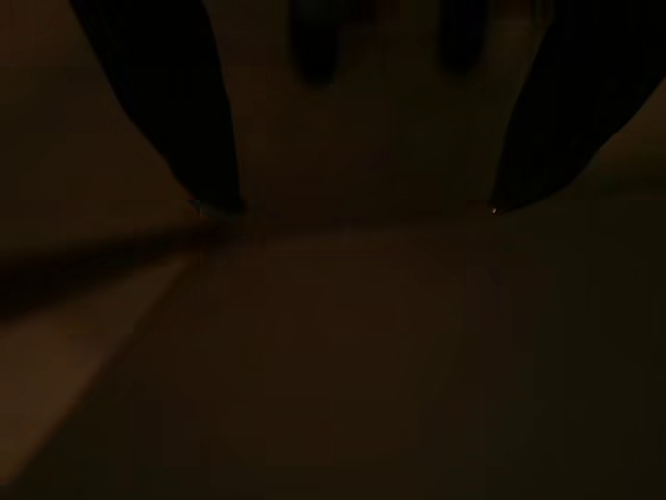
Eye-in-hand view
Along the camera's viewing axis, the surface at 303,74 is 56.8 centimeters out.
